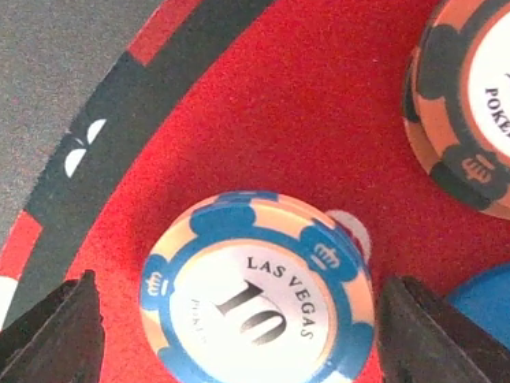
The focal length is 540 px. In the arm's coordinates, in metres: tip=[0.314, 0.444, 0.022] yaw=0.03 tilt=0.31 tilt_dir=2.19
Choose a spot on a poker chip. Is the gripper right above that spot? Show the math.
Poker chip: at (259, 301)
Where the gripper would land: (239, 304)
Offset right in the image ≈ 0.004 m
Offset up in the image ≈ 0.005 m
Image right, in the arm's axes = (cos(yaw), sin(yaw)) = (cos(0.03), sin(0.03)) = (1.000, 0.030)
Image up, in the arm's axes = (-sin(yaw), cos(yaw)) = (-0.030, 1.000)
Move = offset right × image right + offset up × image up = 0.004 × (1.000, 0.030) + 0.005 × (-0.030, 1.000) = (0.004, 0.005) m
Target = tip + move = (0.314, 0.444) + (0.004, 0.005) = (0.318, 0.449) m
Distance to move = √(0.004² + 0.005²) = 0.006 m
Lined up (within 0.02 m)? 0.006 < 0.02, so yes
